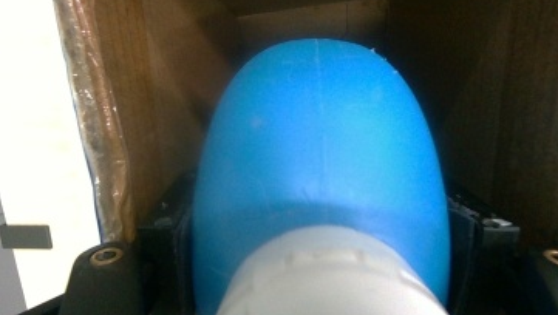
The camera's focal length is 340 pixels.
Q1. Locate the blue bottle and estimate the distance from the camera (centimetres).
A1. (x=320, y=172), 6.9 cm

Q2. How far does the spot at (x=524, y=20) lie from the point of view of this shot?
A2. Estimated at 7.8 cm.

